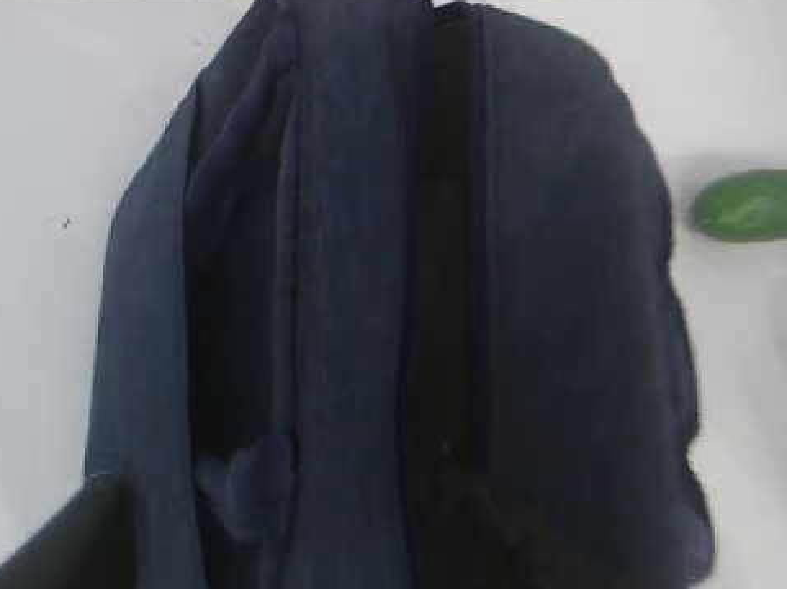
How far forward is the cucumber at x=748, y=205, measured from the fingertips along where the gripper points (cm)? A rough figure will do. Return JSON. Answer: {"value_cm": 33}
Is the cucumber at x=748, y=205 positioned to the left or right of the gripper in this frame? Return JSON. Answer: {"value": "right"}
